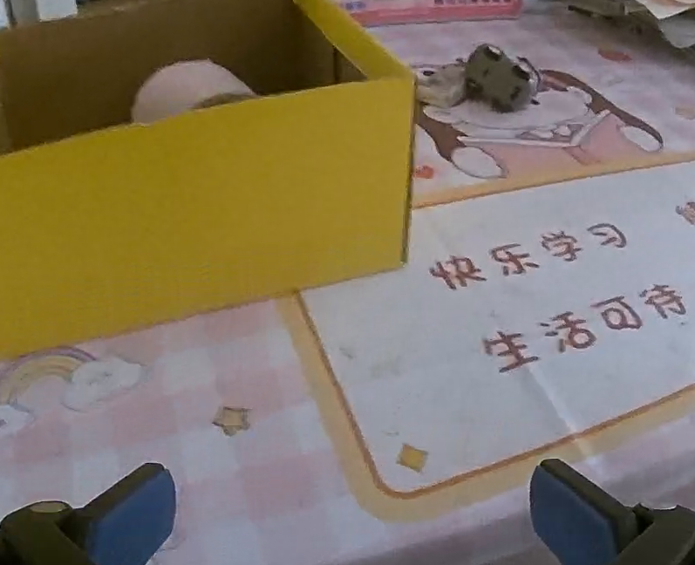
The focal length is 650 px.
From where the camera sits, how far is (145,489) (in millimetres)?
122

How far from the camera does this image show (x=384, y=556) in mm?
243

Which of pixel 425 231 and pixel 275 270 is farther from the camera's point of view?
pixel 425 231

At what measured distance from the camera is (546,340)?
329 millimetres

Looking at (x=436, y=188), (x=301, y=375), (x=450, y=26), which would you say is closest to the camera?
(x=301, y=375)

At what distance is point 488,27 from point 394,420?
1.808 ft

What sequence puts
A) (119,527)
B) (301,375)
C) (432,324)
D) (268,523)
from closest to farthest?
(119,527)
(268,523)
(301,375)
(432,324)

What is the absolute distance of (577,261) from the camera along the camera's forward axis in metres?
0.38

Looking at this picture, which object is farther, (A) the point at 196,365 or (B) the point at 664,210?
(B) the point at 664,210

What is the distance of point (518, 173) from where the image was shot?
0.45 m

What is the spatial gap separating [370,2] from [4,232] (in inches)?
20.70

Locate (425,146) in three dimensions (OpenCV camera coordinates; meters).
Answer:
(0.058, -0.102, 0.479)

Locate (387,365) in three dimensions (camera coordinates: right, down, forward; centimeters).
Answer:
(2.0, 4.1, 31.7)

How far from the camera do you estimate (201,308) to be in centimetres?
34.1

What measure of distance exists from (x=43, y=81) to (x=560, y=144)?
0.40 m

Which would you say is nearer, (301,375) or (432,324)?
(301,375)

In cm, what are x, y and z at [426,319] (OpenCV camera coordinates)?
(4.2, 1.9, 34.2)

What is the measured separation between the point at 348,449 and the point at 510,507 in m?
0.07

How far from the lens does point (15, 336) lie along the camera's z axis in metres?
0.31

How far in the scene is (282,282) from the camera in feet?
1.14

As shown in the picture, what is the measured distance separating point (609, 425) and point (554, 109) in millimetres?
332

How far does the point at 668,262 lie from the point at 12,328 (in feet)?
1.27

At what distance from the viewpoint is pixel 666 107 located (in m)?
0.55
